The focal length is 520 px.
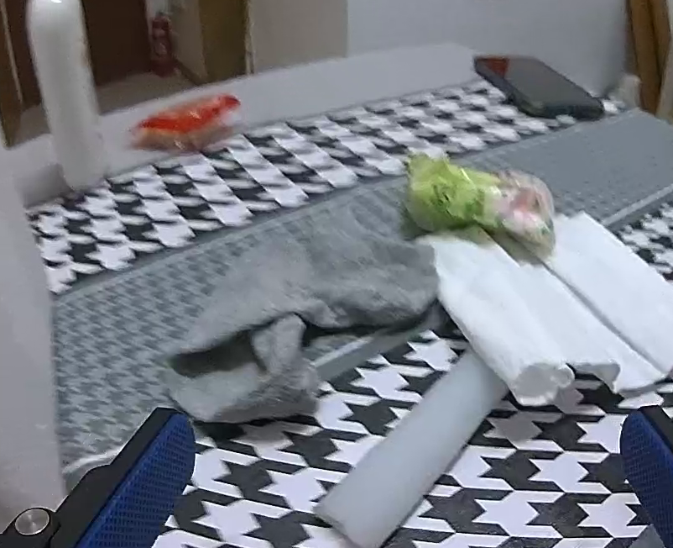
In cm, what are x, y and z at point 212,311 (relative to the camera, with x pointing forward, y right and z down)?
(20.8, -5.1, 1.5)

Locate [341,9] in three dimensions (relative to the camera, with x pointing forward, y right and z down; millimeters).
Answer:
(1316, -5, -737)

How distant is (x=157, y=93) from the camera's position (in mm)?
3053

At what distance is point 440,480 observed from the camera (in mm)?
157

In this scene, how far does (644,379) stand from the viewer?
0.569ft

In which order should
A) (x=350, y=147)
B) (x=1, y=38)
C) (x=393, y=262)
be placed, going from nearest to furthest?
(x=393, y=262) < (x=350, y=147) < (x=1, y=38)

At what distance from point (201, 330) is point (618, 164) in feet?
1.00

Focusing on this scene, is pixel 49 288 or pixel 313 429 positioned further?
pixel 49 288

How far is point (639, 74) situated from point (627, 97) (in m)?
0.19

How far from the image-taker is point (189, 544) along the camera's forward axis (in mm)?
143

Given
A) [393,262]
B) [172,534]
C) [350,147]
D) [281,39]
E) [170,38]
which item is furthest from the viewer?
[170,38]

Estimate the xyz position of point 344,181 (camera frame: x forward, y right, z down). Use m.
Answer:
(0.321, 0.005, -0.058)

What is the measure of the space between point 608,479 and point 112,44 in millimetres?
3969

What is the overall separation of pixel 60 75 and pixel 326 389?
0.865 ft

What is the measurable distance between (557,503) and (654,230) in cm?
19.2

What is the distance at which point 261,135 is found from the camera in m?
0.38

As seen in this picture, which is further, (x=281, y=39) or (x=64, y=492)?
(x=281, y=39)

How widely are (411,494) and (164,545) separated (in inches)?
3.19

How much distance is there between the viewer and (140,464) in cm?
9.0

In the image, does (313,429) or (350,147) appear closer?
(313,429)

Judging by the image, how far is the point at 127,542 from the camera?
0.08m

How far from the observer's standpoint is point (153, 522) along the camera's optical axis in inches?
3.59

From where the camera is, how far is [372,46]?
1379mm
